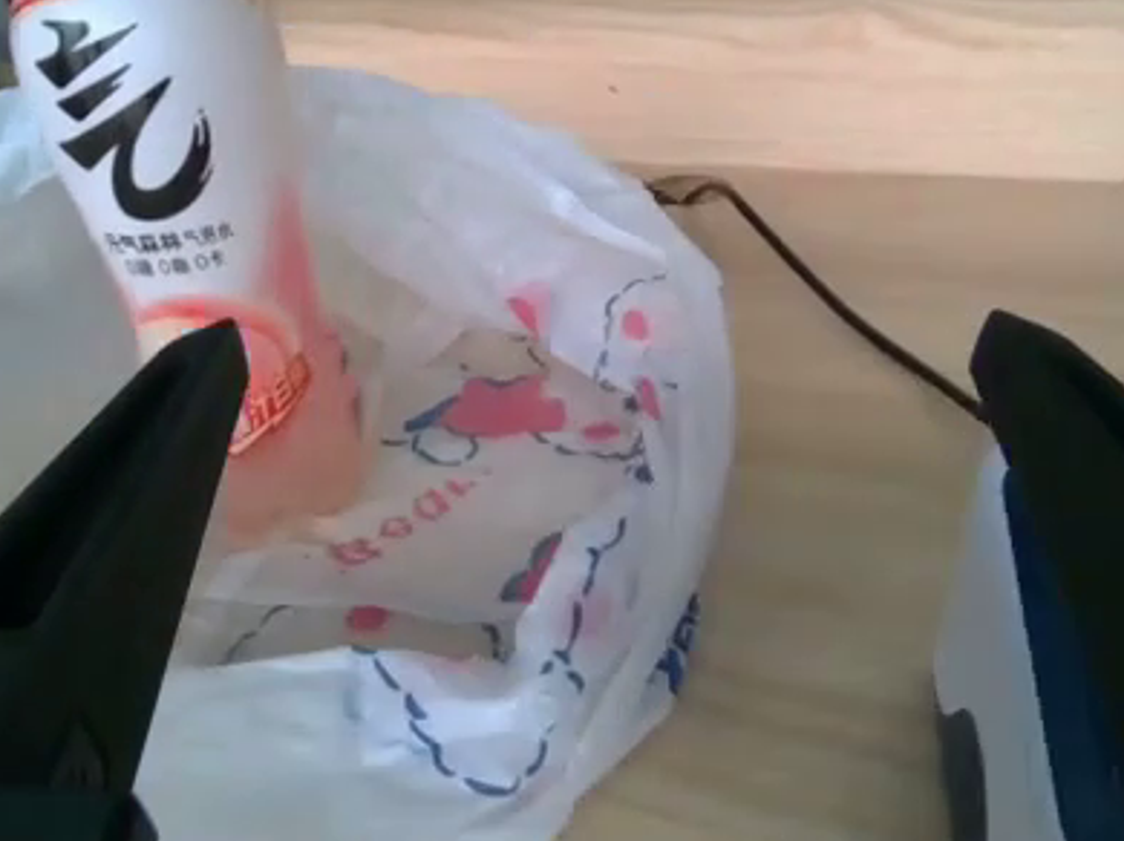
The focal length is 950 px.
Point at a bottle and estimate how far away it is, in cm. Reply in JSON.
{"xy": [151, 64], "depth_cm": 22.9}
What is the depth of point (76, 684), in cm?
7.8
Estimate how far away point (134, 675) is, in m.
0.089
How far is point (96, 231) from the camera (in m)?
0.256
